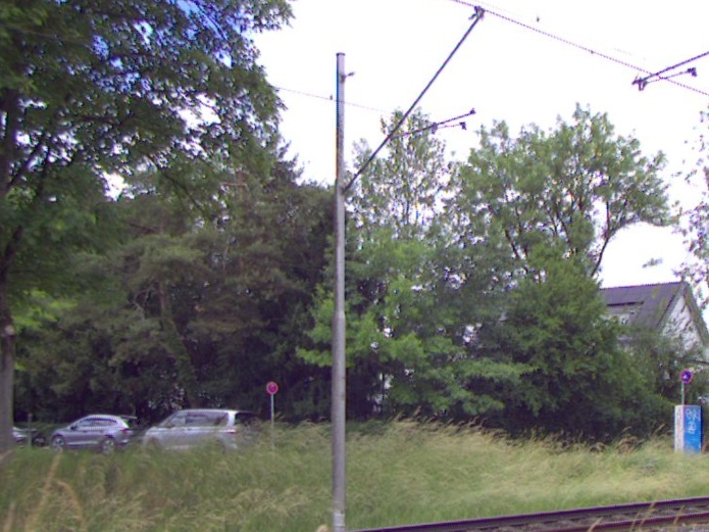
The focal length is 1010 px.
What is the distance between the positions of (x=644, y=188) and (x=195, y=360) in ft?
79.1

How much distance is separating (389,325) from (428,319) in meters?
6.04

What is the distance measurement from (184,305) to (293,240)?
6918mm

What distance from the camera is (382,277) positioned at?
39.3 m

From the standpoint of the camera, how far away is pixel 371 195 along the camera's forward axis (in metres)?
51.2

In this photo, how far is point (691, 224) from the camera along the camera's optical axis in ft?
106

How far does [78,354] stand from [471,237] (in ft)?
62.1

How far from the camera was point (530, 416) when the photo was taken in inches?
1667

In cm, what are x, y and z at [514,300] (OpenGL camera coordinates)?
(668, -141, -4199)

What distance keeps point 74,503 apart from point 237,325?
25.6 meters

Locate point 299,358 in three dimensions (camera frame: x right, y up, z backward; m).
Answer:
(-2.23, -3.71, -41.90)

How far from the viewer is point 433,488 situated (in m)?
19.7

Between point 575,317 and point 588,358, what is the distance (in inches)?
70.6

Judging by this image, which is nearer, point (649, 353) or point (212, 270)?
point (212, 270)

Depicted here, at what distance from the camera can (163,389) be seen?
46265 mm

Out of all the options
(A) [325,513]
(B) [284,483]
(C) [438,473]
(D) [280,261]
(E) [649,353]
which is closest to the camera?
(A) [325,513]

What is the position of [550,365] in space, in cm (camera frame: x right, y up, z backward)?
(809, -391, -4109)

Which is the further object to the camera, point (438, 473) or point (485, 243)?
point (485, 243)

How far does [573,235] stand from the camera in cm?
5451

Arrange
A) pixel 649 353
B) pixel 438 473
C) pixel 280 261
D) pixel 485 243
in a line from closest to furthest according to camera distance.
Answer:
pixel 438 473 < pixel 485 243 < pixel 280 261 < pixel 649 353

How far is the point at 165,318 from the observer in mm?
45528

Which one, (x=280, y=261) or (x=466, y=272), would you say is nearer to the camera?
(x=466, y=272)

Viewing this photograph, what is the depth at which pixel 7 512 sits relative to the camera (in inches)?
627
